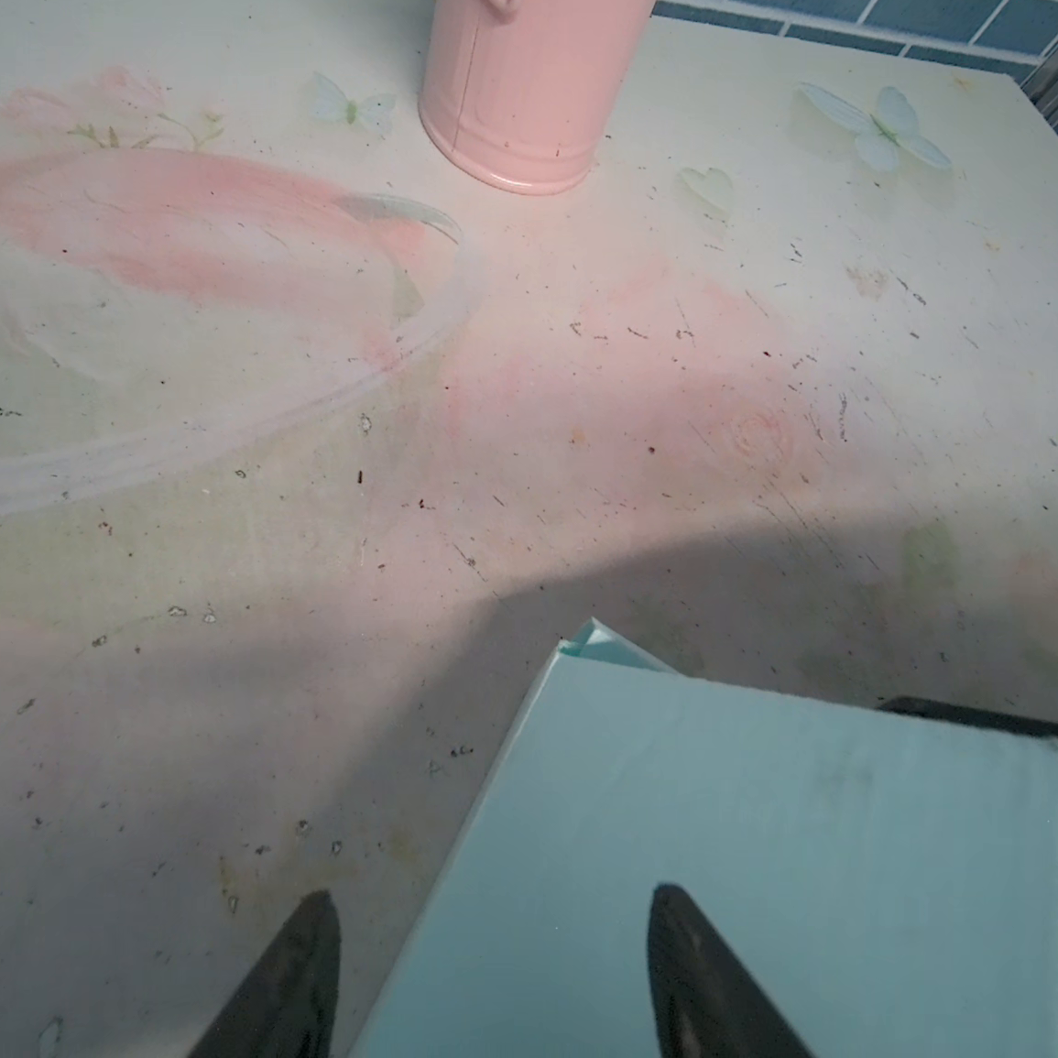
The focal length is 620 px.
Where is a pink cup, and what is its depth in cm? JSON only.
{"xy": [535, 37], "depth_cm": 24.9}
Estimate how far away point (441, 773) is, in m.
0.188
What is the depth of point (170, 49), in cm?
28.4
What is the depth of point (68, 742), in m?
0.168
